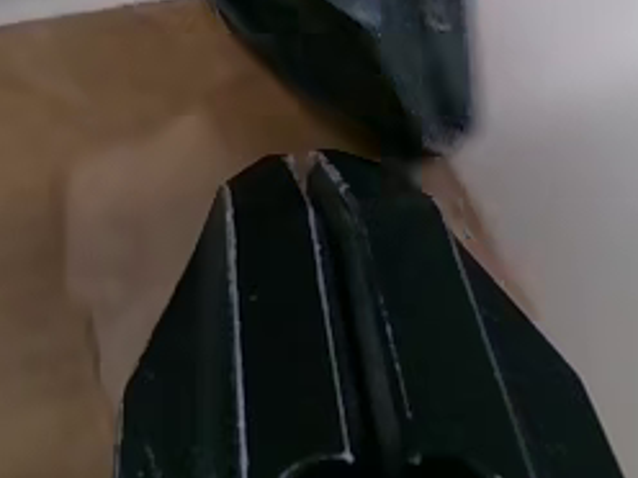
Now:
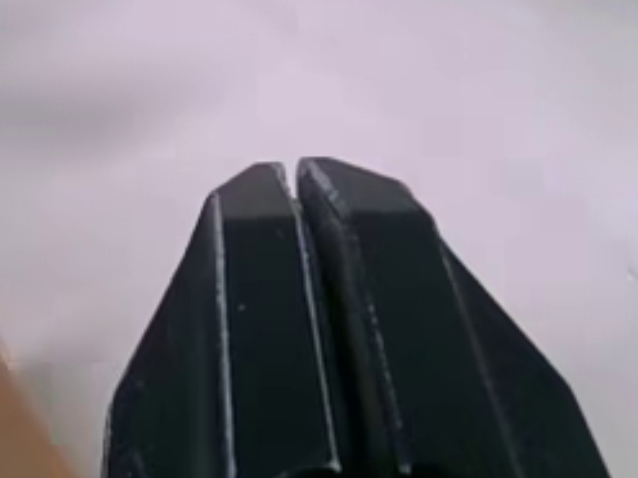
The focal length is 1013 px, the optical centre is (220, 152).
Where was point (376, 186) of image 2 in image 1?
on the gripper
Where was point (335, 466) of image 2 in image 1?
on the gripper
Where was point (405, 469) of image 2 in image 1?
on the gripper
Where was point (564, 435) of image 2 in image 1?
on the gripper
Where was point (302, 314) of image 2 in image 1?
on the gripper
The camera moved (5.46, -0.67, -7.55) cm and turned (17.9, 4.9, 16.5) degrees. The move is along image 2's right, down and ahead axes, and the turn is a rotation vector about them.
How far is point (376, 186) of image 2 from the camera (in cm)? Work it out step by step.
In image 1: it moves with the camera, so can't triangulate
Estimated depth ≈ 8.5 cm
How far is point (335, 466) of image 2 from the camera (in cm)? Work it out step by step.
In image 1: it moves with the camera, so can't triangulate
Estimated depth ≈ 6.0 cm
